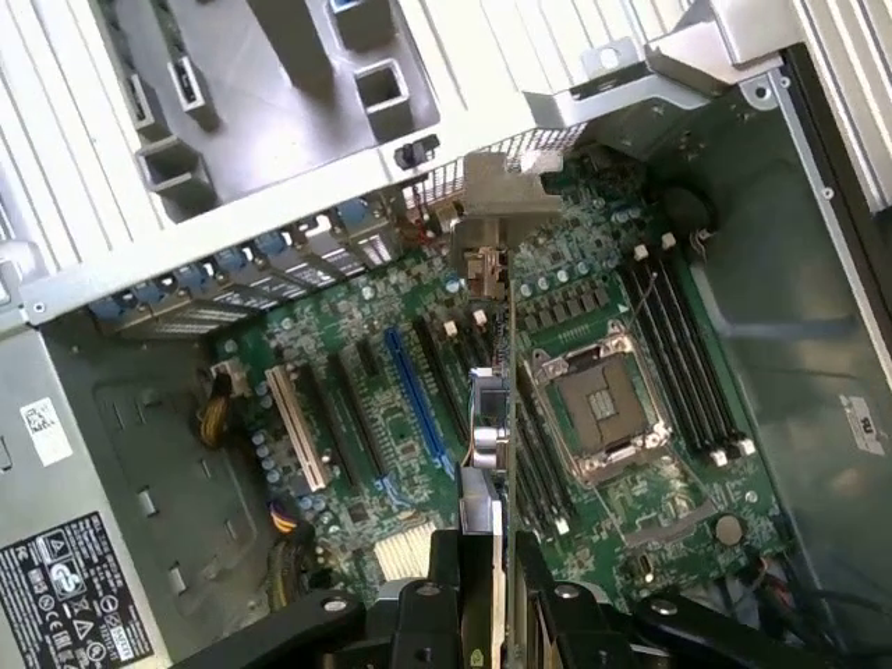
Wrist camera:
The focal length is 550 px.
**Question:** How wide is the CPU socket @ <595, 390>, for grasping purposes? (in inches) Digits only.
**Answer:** 3.0

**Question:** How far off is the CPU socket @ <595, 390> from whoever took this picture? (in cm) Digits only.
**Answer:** 37.4

